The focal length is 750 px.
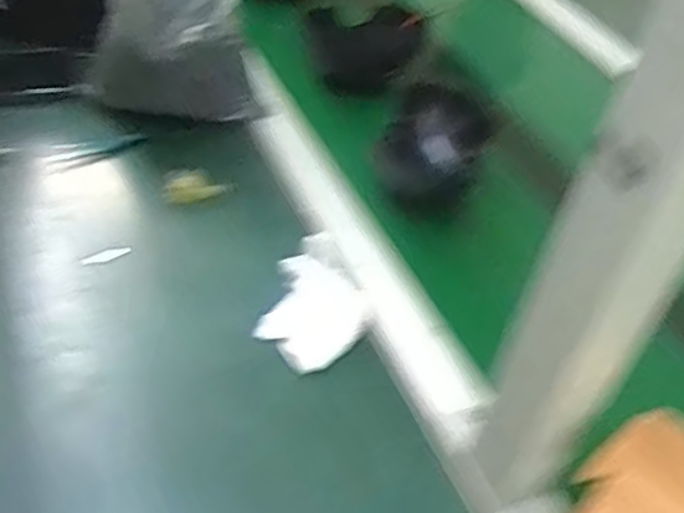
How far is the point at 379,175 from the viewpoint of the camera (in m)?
0.67

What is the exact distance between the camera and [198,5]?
0.61 meters

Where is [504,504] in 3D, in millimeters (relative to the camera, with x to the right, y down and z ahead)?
(95, 145, 461)

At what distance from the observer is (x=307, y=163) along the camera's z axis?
2.202 ft

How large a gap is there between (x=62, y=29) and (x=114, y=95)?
10.8 cm

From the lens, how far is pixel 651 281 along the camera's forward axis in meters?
0.34

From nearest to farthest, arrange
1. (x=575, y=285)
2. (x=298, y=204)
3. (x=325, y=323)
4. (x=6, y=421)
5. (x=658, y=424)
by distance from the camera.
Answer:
(x=575, y=285) → (x=658, y=424) → (x=6, y=421) → (x=325, y=323) → (x=298, y=204)

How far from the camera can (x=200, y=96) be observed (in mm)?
686

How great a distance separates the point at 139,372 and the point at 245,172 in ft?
0.66

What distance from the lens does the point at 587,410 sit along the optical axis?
1.343ft

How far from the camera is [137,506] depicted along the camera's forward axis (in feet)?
1.47

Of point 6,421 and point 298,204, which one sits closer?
point 6,421

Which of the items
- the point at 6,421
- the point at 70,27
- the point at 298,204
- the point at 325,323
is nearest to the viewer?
the point at 6,421

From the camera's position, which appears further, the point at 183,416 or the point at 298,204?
the point at 298,204

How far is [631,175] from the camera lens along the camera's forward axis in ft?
0.98

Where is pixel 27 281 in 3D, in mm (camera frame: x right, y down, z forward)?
(-229, 18, 541)

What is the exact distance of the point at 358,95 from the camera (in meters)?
0.79

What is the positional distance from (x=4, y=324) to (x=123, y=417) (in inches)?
4.54

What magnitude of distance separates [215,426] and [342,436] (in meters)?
0.08

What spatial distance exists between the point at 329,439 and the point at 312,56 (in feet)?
1.52

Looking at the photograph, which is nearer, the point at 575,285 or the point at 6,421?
the point at 575,285

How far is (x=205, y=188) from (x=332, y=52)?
10.45 inches

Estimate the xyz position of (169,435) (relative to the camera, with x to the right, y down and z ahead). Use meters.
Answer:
(-0.109, 0.112, 0.480)
